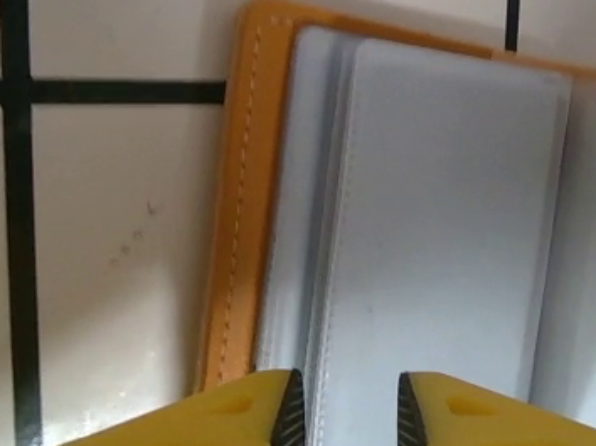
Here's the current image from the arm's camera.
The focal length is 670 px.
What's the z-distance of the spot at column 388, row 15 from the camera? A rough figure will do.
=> 124 mm.
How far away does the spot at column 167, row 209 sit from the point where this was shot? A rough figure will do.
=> 111 mm.
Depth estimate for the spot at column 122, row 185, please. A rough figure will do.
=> 107 mm.
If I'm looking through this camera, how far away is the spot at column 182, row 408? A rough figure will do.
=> 81 mm.
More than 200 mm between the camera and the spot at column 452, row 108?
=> Nope.
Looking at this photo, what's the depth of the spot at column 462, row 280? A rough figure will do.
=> 130 mm.
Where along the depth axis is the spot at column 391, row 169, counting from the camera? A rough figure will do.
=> 117 mm.
